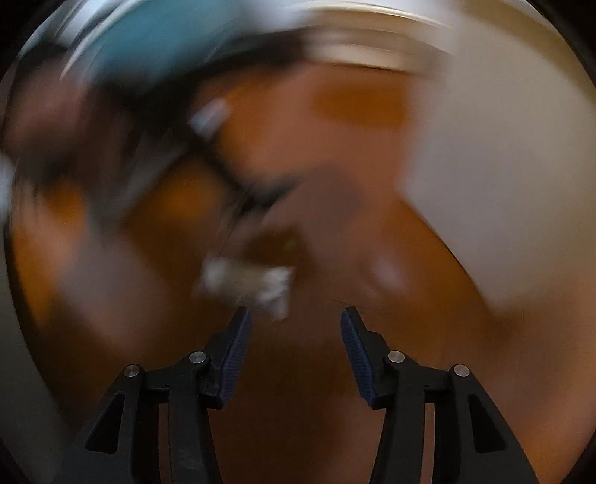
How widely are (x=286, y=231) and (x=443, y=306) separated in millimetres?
180

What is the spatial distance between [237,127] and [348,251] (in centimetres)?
28.1

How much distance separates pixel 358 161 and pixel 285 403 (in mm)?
286

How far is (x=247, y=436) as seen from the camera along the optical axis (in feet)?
0.510

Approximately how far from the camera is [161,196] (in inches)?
11.07

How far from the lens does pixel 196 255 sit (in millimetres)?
235

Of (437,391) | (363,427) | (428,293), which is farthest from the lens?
(428,293)

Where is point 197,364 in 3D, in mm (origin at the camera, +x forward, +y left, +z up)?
(70, 36, -40)

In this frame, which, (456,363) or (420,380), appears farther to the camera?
(456,363)

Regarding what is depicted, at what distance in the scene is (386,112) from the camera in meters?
0.322

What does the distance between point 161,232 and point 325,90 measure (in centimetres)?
39.1

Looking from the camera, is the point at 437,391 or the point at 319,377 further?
the point at 319,377

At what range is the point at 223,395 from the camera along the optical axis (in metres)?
0.064

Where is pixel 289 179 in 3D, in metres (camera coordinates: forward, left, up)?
(0.268, 0.009, 0.093)

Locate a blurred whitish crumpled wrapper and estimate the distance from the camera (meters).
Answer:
[248,283], 0.217 meters

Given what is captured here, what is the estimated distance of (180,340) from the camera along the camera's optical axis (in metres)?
0.198

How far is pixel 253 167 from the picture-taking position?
284 millimetres

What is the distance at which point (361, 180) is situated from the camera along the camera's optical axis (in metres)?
0.258
